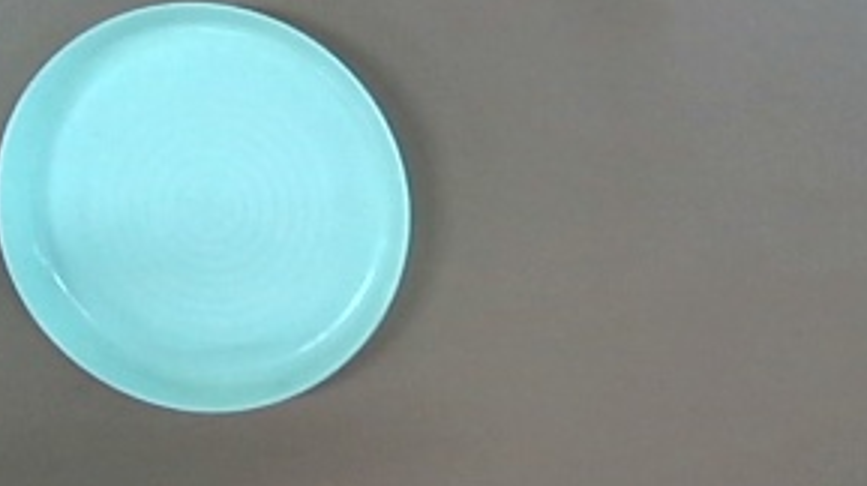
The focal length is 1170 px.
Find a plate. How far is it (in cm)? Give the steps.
Pixel: (199, 169)
Endpoints: (202, 4), (202, 409)
Size in the image = 409 - 4 = 405 px
Real size ~ 18.5 cm
Depth = focal length * real size / size in the image = 1170 * 18.5 / 405 = 53.4 cm
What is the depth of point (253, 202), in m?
0.532
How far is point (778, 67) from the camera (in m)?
0.522
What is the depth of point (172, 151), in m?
0.526
